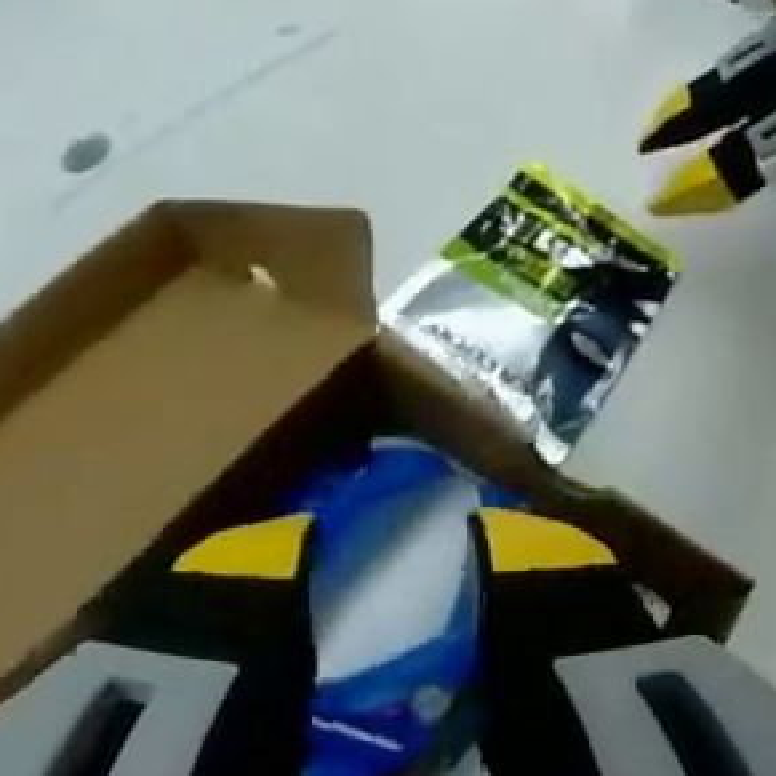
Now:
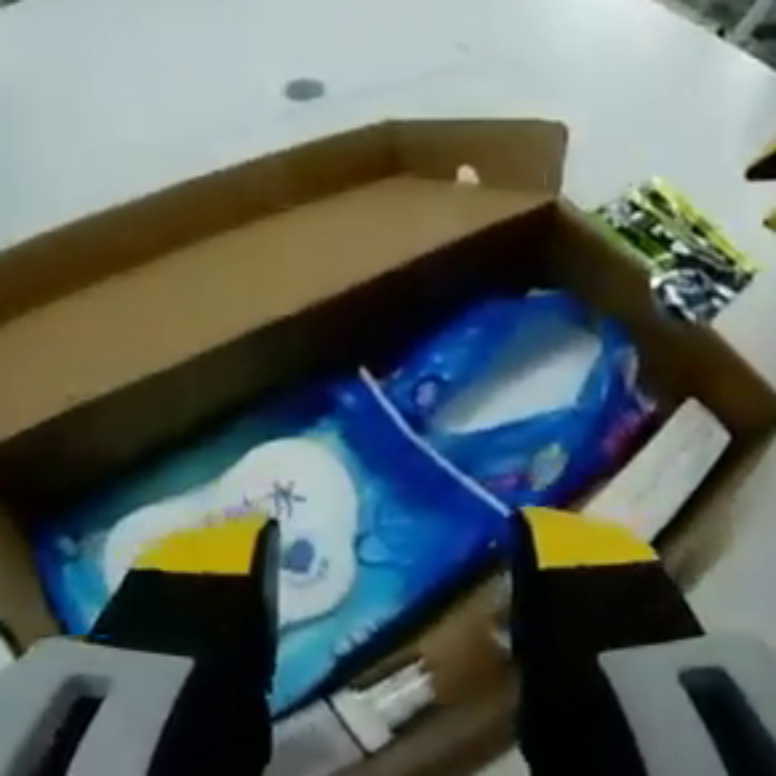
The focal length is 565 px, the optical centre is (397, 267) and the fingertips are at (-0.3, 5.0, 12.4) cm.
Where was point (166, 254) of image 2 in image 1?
out of view
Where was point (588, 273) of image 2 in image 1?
[439, 417]
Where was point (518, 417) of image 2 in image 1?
[387, 655]
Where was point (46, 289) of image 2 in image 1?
out of view
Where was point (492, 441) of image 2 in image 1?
[363, 684]
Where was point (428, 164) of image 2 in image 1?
[217, 253]
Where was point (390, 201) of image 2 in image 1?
[188, 309]
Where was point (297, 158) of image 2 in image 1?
[65, 292]
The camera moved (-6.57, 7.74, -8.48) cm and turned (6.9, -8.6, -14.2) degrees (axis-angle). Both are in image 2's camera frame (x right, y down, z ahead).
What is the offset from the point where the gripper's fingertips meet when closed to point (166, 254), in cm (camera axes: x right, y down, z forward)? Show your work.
Same point in image 1: out of view, so can't triangulate
Estimated depth ≈ 32.1 cm
Right of the camera ≈ -14.0 cm
Down from the camera ≈ -0.8 cm
From the fingertips = (right, down, depth) - fingertips = (-14.0, -0.8, 32.1) - (-0.3, 5.0, 12.4) = (-13.7, -5.8, 19.7) cm
Between the fingers? no
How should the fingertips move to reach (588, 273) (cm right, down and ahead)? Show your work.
Same point in image 1: (439, 417)
Lens distortion: small
With the camera's turn undone = (439, 417) rotated by (-6.9, 8.6, 14.2) degrees = (479, 513)
Parallax in y = 513 - 273 = 240 px
Pixels from centre = 513 - 267 = 246 px
Depth = (focal length * move down - pixels from centre * move ahead) / parallax = (565 * 7.74 - 246 * (-8.48)) / 240 = (4373.1 - (-2086.08)) / 240 = 6459.18 / 240 = 26.9 cm
Right of the camera ≈ 9.4 cm
Down from the camera ≈ 0.3 cm
From the fingertips = (right, down, depth) - fingertips = (9.4, 0.3, 26.9) - (-0.3, 5.0, 12.4) = (9.7, -4.7, 14.5) cm
Between the fingers? no
